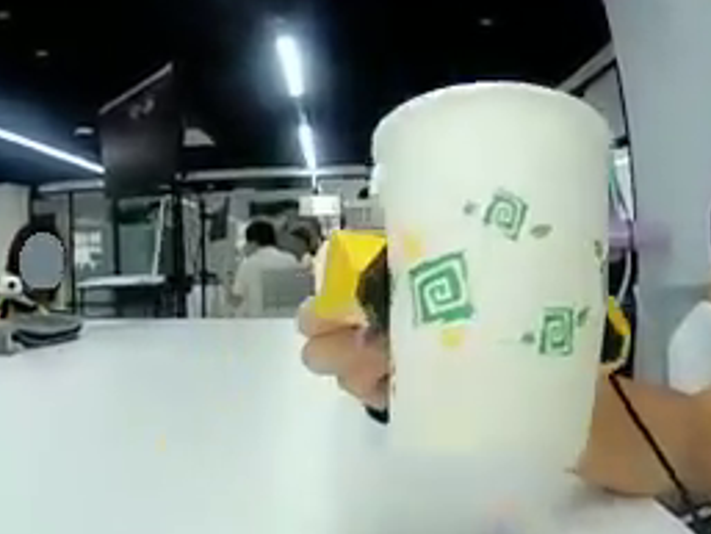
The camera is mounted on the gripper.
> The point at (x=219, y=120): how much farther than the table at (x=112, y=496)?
5.4 m
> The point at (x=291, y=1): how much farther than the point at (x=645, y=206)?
0.9 m
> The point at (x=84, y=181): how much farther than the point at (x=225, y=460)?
5.2 m
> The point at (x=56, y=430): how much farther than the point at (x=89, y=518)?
0.2 m
